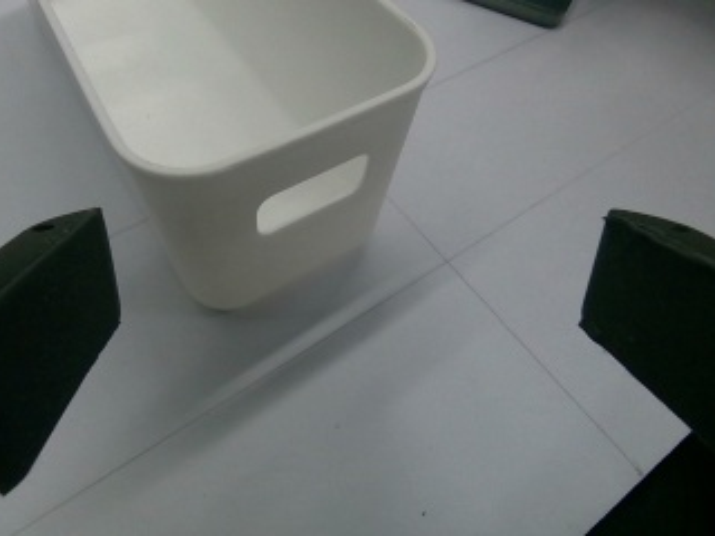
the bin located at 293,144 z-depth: 0.122m
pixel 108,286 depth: 0.084m
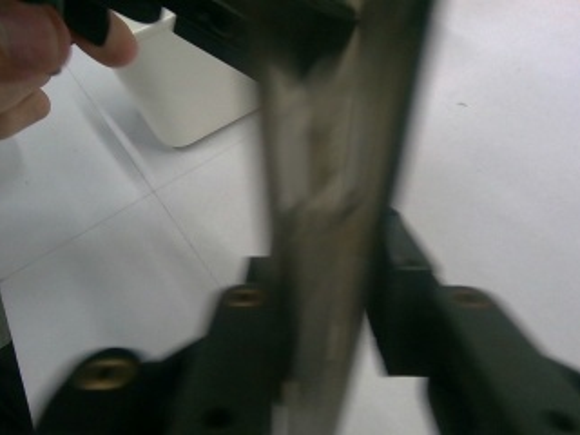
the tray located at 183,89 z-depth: 0.250m
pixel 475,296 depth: 0.074m
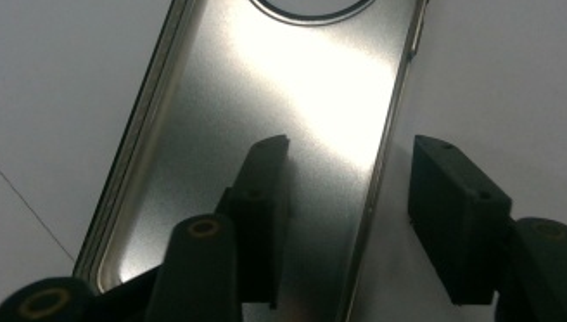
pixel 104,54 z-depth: 0.135m
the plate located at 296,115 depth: 0.118m
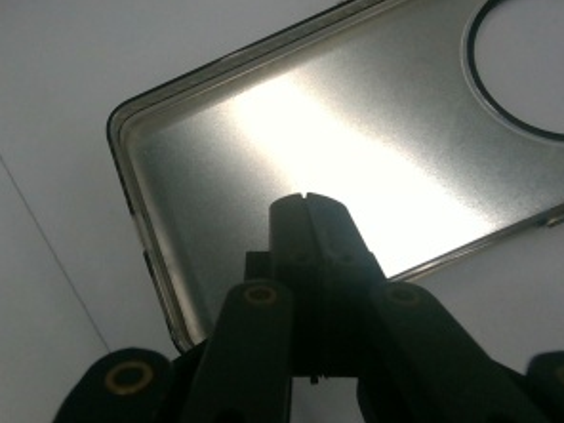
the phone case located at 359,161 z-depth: 0.112m
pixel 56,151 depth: 0.126m
